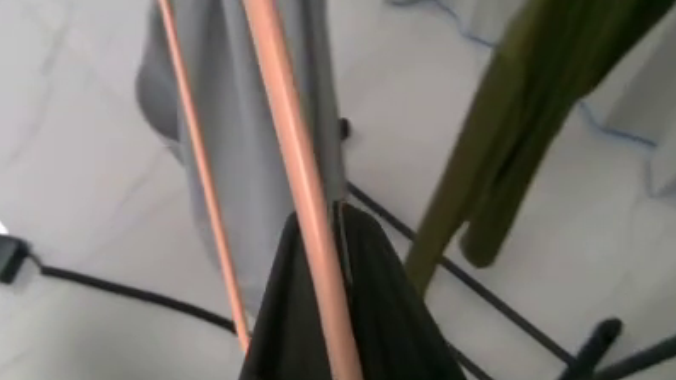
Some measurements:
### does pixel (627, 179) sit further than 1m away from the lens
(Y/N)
Y

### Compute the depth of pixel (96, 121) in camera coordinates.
1.38m

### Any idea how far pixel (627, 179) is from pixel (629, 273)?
0.25m

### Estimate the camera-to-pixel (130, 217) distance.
1.24m

